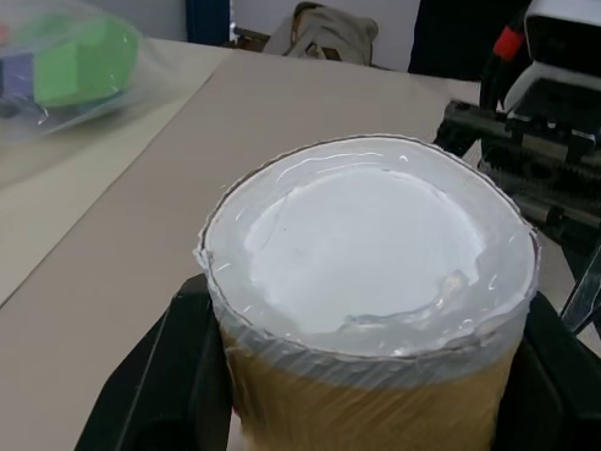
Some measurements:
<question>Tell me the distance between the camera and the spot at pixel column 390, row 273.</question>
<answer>approximately 2.8 in</answer>
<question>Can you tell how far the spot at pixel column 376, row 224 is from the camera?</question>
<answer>approximately 3.0 in</answer>
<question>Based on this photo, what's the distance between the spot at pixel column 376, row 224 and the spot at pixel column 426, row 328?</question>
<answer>approximately 0.8 in</answer>
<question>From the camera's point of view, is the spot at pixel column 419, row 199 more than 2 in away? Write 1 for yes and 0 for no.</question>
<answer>1</answer>
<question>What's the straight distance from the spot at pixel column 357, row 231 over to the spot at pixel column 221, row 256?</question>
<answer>approximately 0.8 in</answer>
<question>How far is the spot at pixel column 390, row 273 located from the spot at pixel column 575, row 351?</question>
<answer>approximately 1.1 in</answer>
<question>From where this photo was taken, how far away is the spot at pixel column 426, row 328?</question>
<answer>approximately 2.4 in</answer>
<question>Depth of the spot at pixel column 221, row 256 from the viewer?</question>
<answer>approximately 2.9 in</answer>
